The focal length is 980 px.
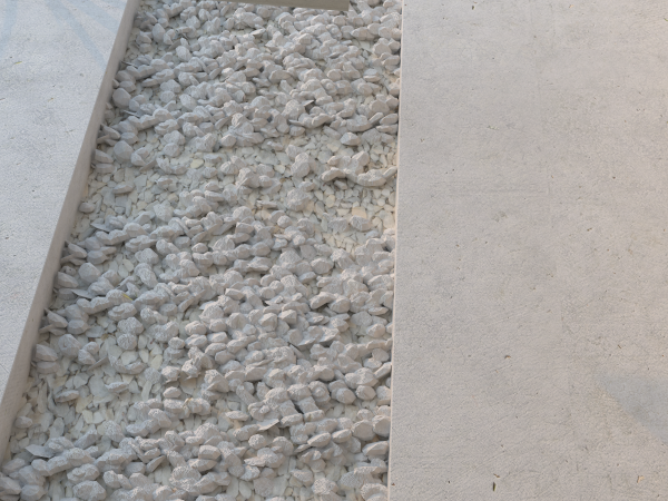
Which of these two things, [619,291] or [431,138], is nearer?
[619,291]

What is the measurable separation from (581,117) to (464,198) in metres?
0.50

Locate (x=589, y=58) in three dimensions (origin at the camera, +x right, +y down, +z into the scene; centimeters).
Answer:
(77, -57, 303)

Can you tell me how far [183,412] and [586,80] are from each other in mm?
1593

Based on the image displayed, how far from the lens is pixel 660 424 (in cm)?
218

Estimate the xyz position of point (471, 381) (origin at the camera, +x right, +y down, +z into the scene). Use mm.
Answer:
(312, 297, 2225)

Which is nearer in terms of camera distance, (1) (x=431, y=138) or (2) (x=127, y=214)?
(2) (x=127, y=214)

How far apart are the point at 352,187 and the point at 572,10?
3.42 ft

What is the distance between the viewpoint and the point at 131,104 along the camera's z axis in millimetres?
2803

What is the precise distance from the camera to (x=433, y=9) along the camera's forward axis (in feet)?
10.3

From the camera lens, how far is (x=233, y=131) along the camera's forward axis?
2.78 m

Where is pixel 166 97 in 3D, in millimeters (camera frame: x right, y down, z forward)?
(-483, -439, 2852)

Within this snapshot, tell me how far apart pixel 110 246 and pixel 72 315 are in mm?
245

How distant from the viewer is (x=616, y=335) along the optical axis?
92.0 inches

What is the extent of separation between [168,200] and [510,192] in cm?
90

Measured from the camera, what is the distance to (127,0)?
9.79 ft

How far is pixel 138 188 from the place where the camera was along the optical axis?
2630 mm

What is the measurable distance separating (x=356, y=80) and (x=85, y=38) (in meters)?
0.80

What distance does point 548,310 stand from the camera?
7.80ft

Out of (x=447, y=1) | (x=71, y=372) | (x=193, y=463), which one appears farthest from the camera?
(x=447, y=1)

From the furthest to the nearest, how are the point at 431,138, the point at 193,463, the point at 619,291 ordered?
the point at 431,138
the point at 619,291
the point at 193,463

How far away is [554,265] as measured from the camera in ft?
8.11

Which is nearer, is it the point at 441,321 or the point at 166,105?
the point at 441,321
